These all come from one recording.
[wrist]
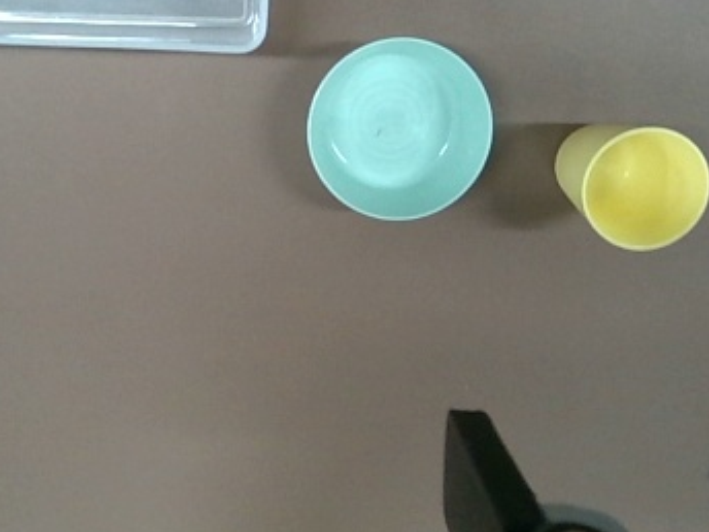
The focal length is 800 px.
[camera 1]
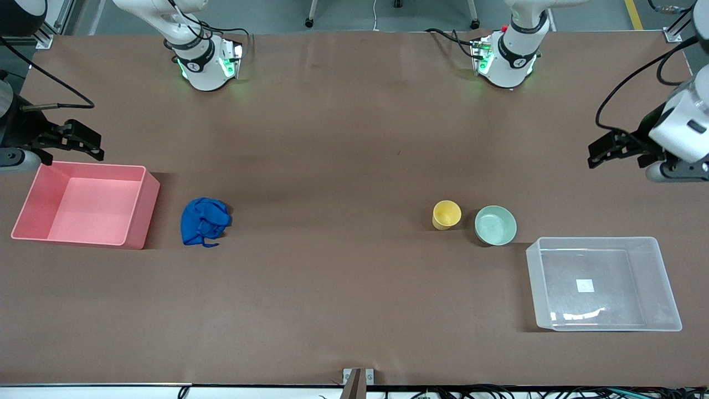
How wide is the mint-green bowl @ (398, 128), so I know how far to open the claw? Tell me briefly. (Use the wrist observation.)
Looks like 12.2 centimetres.

